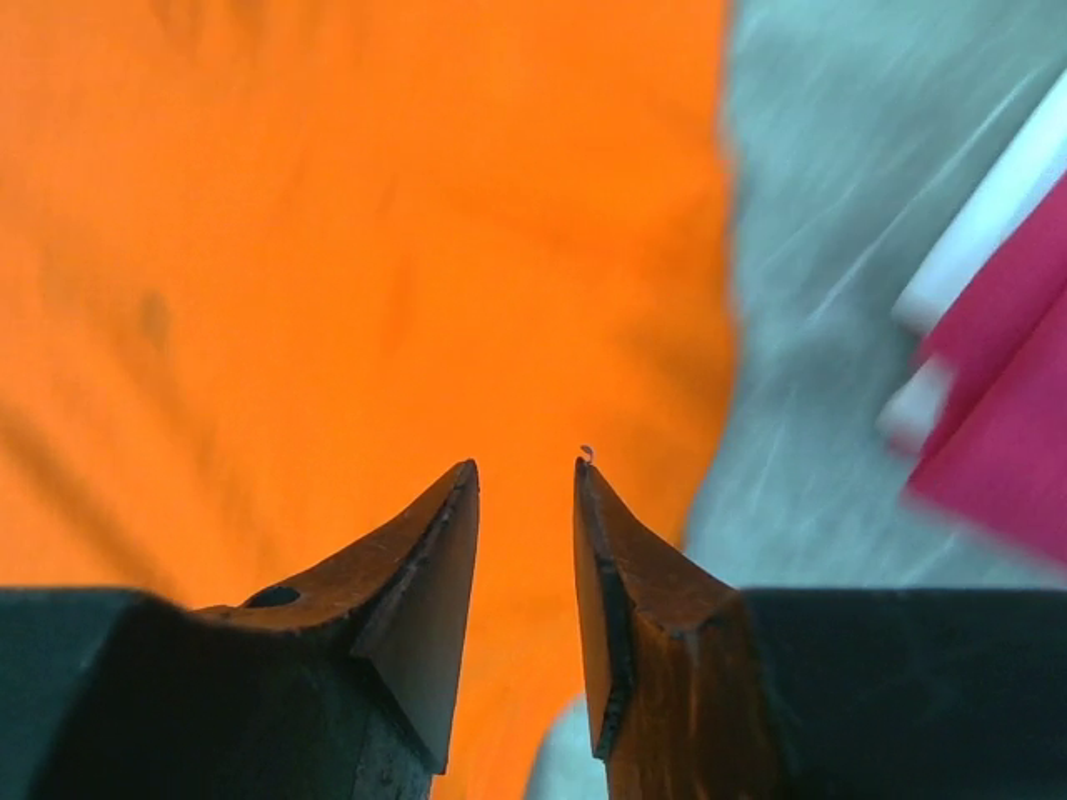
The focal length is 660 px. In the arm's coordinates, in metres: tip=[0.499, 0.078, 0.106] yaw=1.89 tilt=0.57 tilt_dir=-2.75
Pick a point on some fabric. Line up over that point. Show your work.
Fabric: pixel (1031, 165)
Spot straight below the gripper: (547, 372)
Error right in the picture: about 0.137 m
Error up in the picture: about 0.068 m
Picture right, in the arm's axes = (cos(yaw), sin(yaw)) = (cos(1.89), sin(1.89)) = (-0.314, 0.949)
Picture up, in the arm's axes = (-sin(yaw), cos(yaw)) = (-0.949, -0.314)
Move = error right * picture right + error up * picture up = 0.137 * (-0.314, 0.949) + 0.068 * (-0.949, -0.314) = (-0.108, 0.109) m
New position = tip + move = (0.499, 0.078) + (-0.108, 0.109) = (0.391, 0.187) m
Length of the move = sqrt((-0.108)^2 + 0.109^2) = 0.153 m
Lined up to begin with (within 0.02 m)? 0.153 >= 0.02, so no
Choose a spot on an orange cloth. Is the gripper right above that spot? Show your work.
Orange cloth: pixel (330, 250)
Spot straight below the gripper: (547, 372)
Error right in the picture: about -0.074 m
Error up in the picture: about 0.043 m
Picture right, in the arm's axes = (cos(yaw), sin(yaw)) = (cos(1.89), sin(1.89)) = (-0.314, 0.949)
Picture up, in the arm's axes = (-sin(yaw), cos(yaw)) = (-0.949, -0.314)
Move = error right * picture right + error up * picture up = -0.074 * (-0.314, 0.949) + 0.043 * (-0.949, -0.314) = (-0.018, -0.084) m
New position = tip + move = (0.499, 0.078) + (-0.018, -0.084) = (0.481, -0.006) m
Length of the move = sqrt((-0.018)^2 + (-0.084)^2) = 0.086 m
Lined up (within 0.02 m)? 0.086 >= 0.02, so no
